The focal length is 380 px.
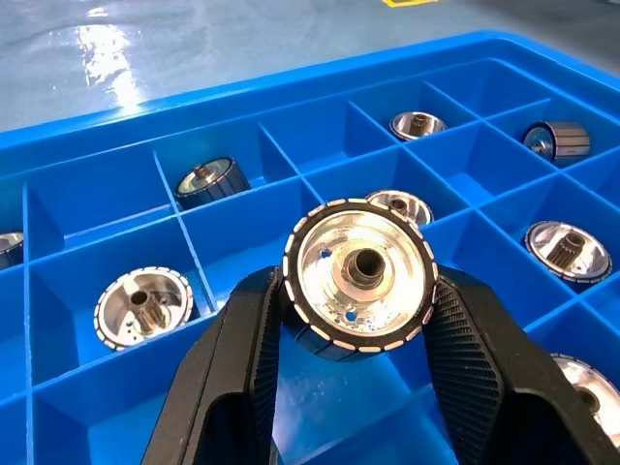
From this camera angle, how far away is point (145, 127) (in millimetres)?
168

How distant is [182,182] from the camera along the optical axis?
0.606 feet

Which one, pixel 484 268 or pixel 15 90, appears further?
pixel 15 90

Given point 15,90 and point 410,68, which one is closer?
point 410,68

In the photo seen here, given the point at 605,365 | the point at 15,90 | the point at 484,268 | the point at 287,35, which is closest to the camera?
the point at 605,365

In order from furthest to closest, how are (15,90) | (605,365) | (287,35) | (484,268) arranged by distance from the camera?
(287,35)
(15,90)
(484,268)
(605,365)

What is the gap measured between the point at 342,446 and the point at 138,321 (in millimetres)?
89

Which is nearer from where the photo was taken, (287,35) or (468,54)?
(468,54)

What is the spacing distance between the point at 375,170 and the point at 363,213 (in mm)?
98

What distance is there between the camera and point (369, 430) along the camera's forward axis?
0.340 feet

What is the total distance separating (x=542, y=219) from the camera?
185 millimetres

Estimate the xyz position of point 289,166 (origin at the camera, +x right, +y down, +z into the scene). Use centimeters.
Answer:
(-0.7, -3.1, 17.8)

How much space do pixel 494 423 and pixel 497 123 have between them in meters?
0.184

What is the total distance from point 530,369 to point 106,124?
16.9 cm

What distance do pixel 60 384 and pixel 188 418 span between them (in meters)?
0.077

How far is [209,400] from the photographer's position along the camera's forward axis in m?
0.058

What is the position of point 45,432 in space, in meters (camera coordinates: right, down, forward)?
(-0.071, 0.055, 0.104)

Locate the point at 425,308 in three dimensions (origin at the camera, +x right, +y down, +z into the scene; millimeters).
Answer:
(26, 17, 83)

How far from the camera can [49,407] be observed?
11.2cm

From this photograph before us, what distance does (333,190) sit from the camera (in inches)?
7.18

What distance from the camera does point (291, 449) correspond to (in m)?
0.130

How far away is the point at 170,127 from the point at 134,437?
12.5 centimetres

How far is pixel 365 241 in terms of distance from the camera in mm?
91
